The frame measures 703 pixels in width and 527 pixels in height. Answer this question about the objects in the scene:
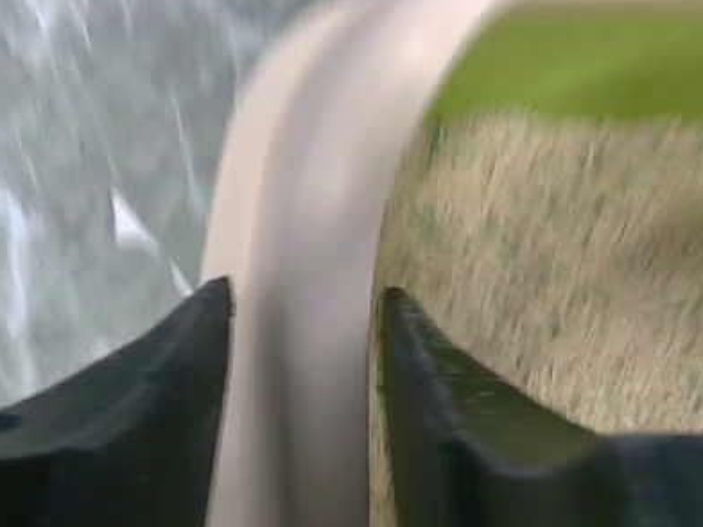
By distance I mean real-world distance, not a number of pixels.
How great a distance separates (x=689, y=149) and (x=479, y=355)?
0.406ft

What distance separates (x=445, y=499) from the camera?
6.5 cm

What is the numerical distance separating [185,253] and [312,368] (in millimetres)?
154

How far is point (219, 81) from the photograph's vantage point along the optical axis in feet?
0.898

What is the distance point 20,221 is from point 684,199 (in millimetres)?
256

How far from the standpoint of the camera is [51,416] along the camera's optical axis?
0.080m

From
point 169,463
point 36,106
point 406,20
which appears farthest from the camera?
point 36,106

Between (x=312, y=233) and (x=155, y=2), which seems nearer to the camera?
(x=312, y=233)

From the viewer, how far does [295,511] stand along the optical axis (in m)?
0.121

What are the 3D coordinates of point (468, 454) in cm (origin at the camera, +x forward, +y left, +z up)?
(6.8, -1.1, -1.8)

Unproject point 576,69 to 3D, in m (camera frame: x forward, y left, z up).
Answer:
(0.230, -0.074, 0.064)

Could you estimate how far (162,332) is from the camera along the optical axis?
0.371ft

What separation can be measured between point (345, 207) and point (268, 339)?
0.100 feet

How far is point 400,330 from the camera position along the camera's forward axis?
0.117 metres

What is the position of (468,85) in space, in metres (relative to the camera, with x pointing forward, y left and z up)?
(0.241, -0.041, 0.062)

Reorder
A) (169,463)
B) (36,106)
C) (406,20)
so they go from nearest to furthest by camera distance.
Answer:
(169,463) < (406,20) < (36,106)

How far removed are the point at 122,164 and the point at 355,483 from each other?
0.185m

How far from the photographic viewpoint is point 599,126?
0.279 meters

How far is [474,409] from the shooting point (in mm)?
85

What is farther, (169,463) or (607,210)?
(607,210)

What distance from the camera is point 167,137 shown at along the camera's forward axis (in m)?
0.268

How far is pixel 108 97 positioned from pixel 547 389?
0.650ft
